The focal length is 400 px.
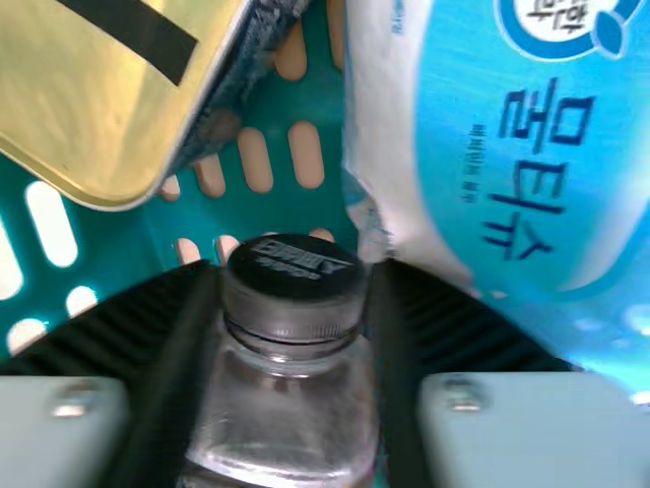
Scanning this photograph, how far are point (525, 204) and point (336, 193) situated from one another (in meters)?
0.07

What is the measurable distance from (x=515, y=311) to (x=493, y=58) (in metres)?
0.06

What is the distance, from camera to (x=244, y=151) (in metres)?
0.13

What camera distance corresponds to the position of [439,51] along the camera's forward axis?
0.07 meters

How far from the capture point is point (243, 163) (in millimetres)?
135

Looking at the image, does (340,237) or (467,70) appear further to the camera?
(340,237)

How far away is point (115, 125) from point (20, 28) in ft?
0.08

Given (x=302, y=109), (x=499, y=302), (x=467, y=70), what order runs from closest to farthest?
1. (x=467, y=70)
2. (x=499, y=302)
3. (x=302, y=109)

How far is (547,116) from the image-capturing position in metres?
0.07

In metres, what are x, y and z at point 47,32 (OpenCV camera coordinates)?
(-0.056, -0.041, 0.078)

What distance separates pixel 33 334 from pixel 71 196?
5.0 centimetres

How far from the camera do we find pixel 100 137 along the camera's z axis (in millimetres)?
86

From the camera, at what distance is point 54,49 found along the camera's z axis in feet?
0.26

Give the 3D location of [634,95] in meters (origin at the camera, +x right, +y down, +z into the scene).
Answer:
(0.054, -0.025, 0.068)

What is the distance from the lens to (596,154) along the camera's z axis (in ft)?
0.24

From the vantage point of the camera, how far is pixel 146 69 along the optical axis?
0.08 m

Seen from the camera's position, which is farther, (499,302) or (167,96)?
(499,302)

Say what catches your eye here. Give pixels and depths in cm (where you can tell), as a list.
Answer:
- black cap [295, 266]
- blue-white packet [508, 193]: 8.2 cm
- gold-topped can [102, 103]: 8.3 cm
